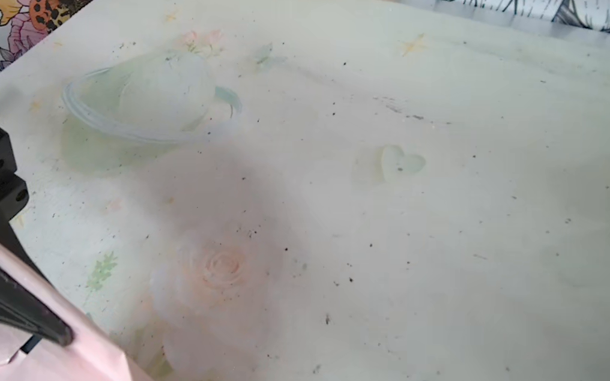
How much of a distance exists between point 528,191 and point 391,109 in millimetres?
118

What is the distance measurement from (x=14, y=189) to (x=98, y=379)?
0.11 m

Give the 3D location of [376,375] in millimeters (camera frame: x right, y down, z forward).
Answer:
(39, 104, 257)

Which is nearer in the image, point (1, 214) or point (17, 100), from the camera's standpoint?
point (1, 214)

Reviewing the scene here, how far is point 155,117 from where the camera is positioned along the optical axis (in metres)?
0.42

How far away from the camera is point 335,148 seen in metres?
0.36

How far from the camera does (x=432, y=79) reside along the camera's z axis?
0.39 m

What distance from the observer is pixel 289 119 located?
38.9 centimetres

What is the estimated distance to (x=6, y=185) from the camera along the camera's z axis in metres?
0.18

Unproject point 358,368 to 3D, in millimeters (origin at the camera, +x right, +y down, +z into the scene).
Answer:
(29, 102, 260)

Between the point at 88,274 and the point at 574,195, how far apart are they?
1.205 feet

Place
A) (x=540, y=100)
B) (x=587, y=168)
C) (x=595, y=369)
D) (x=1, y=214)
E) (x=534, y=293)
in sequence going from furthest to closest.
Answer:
(x=540, y=100) → (x=587, y=168) → (x=534, y=293) → (x=595, y=369) → (x=1, y=214)

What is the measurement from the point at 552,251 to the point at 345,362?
144 mm

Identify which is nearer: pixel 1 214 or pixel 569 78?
pixel 1 214

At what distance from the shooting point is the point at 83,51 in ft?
1.75

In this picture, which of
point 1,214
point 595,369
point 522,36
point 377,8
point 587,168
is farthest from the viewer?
point 377,8

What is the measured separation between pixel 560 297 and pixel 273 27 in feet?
1.20

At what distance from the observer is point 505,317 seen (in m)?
0.27

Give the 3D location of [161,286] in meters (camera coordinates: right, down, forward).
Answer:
(-0.117, 0.072, 0.307)

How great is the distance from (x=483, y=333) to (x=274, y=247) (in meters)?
0.14

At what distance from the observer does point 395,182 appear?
0.33 metres

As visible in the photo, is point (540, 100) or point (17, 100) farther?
point (17, 100)

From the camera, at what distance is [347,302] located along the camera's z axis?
283 mm
